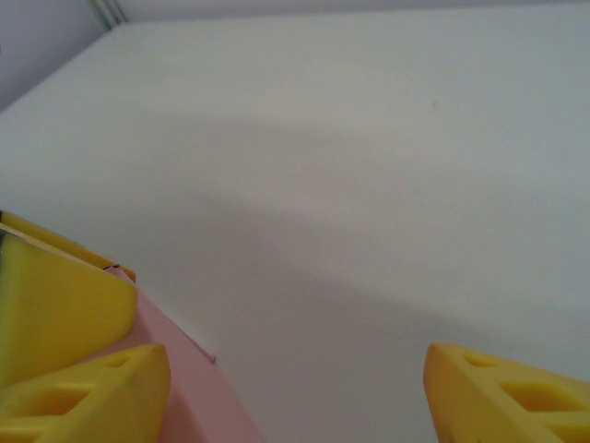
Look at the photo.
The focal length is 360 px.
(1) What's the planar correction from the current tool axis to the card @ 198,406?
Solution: left by 0.054 m, then down by 0.100 m
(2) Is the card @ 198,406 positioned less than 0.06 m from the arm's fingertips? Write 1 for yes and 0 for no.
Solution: 0
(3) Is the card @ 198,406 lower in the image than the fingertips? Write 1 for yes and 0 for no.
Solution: 1
